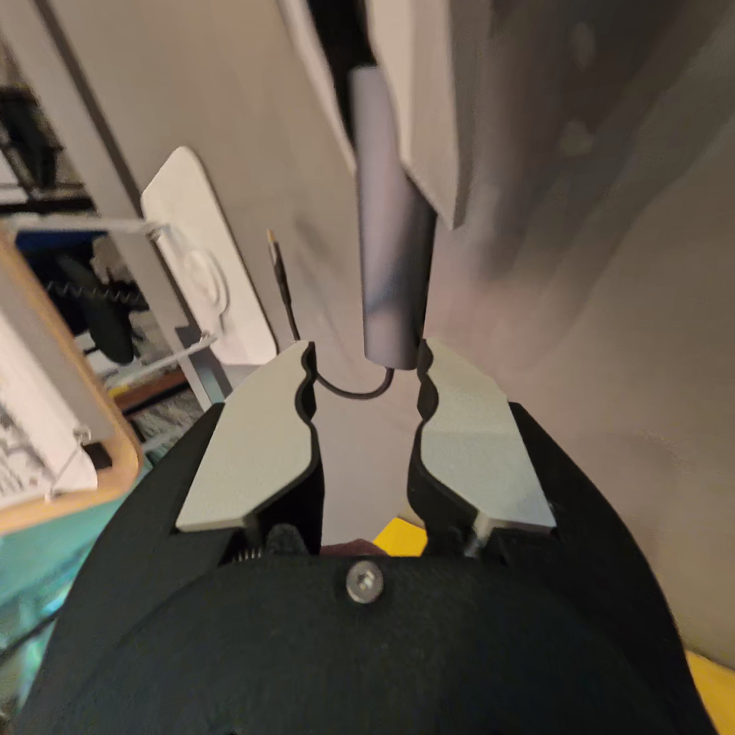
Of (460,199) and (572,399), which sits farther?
(572,399)

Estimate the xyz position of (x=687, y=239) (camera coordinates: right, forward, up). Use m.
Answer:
(0.128, 0.124, 0.051)

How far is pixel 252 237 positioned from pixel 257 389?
242 millimetres

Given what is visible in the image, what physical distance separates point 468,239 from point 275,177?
163 millimetres

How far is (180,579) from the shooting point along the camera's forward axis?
2.07 inches

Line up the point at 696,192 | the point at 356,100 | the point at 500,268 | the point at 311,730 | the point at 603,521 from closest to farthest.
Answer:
the point at 311,730 < the point at 603,521 < the point at 356,100 < the point at 696,192 < the point at 500,268

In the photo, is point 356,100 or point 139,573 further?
point 356,100

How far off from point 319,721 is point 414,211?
11.5 centimetres

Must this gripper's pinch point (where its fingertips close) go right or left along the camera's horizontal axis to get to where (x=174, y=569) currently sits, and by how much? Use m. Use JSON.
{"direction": "left", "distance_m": 0.034}

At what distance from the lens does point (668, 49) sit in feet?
0.35

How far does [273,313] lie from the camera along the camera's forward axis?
12.76 inches

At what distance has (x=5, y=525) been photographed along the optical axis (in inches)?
11.22

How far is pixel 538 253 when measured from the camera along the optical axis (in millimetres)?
157

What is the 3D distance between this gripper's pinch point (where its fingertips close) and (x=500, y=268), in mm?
91

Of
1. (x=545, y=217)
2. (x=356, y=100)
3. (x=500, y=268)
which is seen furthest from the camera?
(x=500, y=268)

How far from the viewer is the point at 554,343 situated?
17.1cm

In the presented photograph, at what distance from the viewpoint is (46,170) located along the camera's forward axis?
144.6cm

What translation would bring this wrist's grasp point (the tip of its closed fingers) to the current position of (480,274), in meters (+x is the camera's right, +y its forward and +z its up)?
(0.065, 0.036, 0.043)

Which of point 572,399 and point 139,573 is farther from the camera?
point 572,399

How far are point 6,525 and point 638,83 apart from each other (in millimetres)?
530

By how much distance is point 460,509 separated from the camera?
0.06 meters

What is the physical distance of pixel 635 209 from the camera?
0.423 feet

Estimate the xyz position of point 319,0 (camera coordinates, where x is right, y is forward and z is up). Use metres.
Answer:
(-0.014, 0.087, 0.104)

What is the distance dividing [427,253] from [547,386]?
124mm

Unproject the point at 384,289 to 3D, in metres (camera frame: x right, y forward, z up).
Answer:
(0.007, 0.117, 0.030)

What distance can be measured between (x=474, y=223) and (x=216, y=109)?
22.9 cm

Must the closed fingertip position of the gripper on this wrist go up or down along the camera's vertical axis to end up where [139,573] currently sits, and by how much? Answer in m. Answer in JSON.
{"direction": "down", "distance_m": 0.046}
